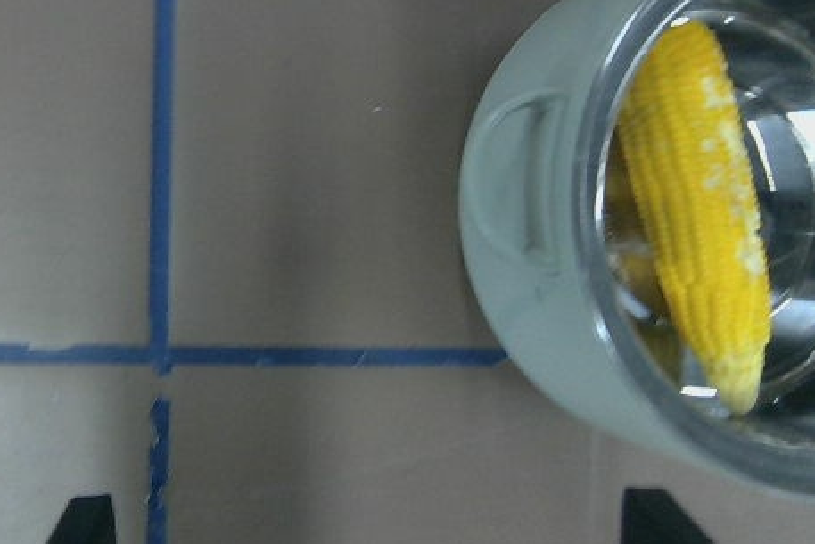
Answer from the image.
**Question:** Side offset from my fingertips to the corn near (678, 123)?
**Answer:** right: 5.9 inches

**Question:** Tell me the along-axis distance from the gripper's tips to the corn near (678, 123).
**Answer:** 8.2 inches

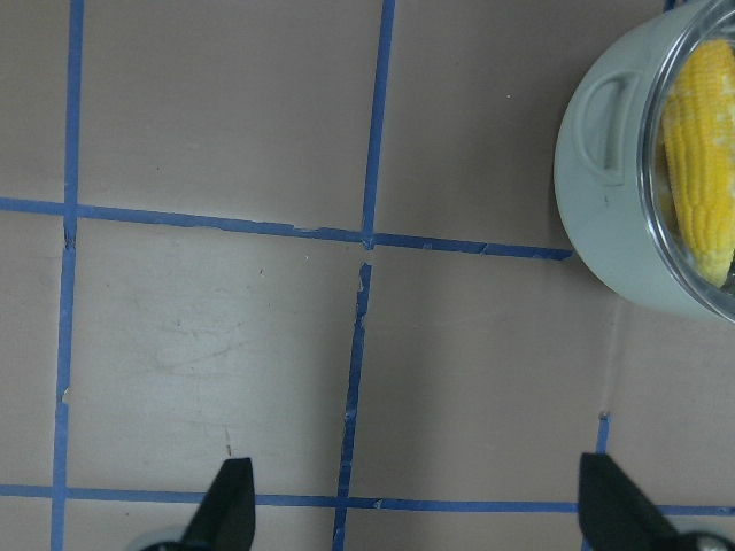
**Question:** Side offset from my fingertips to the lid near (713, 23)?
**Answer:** right: 7.9 inches

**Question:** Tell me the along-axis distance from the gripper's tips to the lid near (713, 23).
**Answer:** 7.8 inches

